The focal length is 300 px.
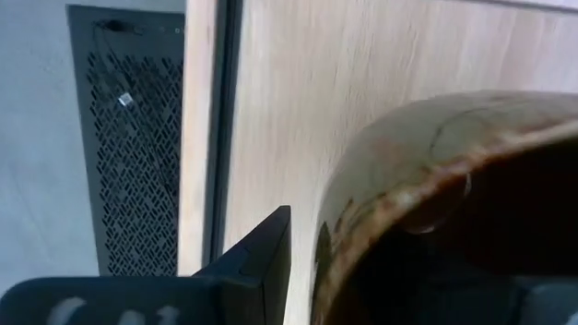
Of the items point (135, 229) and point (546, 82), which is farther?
point (135, 229)

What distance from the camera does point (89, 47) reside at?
1.488 feet

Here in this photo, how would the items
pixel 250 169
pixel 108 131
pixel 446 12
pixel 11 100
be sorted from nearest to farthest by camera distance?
pixel 446 12 < pixel 250 169 < pixel 108 131 < pixel 11 100

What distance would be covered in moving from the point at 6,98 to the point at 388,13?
4.682ft

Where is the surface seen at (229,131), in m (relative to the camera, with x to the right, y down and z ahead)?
(-0.033, -0.017, 0.167)

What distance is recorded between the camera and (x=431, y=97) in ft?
0.480

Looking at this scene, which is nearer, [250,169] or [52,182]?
[250,169]

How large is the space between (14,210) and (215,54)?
149.7 cm

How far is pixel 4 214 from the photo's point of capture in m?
1.203

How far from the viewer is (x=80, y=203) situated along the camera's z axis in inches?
44.48

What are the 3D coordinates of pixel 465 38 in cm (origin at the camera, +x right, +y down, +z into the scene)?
(8.2, -5.7, 13.8)

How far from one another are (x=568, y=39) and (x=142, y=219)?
0.588 metres

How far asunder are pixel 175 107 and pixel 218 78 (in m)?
0.342

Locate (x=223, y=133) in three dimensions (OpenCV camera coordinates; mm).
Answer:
(-37, -17, 172)

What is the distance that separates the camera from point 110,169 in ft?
1.709

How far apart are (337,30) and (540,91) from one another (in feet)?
0.323

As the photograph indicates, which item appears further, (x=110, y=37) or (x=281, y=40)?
(x=110, y=37)

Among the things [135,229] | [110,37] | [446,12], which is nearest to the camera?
[446,12]

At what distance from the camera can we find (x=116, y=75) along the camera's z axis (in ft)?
1.521

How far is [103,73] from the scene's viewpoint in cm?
46.5

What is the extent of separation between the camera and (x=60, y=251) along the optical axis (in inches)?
47.55

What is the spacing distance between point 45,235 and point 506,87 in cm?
155.3

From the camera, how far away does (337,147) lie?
15.9 cm
